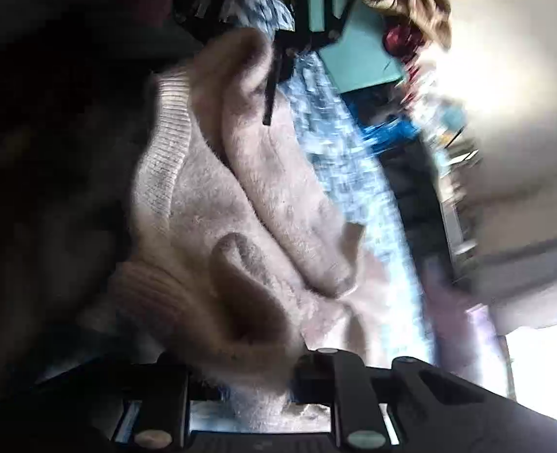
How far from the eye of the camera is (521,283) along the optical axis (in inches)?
67.82

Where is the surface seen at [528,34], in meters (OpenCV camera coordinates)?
(1.377, -1.063, 1.427)

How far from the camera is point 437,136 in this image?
5.561 feet

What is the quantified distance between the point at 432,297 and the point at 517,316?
0.689m

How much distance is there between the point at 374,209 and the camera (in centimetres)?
93.5

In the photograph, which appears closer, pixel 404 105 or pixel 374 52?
pixel 374 52

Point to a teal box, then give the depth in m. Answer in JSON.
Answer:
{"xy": [363, 50], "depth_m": 1.245}

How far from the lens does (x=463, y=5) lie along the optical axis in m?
1.419

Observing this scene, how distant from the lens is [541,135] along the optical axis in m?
1.848

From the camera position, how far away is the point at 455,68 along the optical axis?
5.572ft

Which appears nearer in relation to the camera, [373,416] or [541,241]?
[373,416]

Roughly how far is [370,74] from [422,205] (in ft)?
3.950

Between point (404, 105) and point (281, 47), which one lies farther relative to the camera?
point (404, 105)

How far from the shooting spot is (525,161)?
2.013 m

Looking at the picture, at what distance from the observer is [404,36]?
3.627ft

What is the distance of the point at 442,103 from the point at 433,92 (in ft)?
1.277

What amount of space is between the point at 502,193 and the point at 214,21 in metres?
2.615

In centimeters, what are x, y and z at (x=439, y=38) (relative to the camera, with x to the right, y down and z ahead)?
(68.8, -79.8, 128.2)

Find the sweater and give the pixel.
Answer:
(265,210)
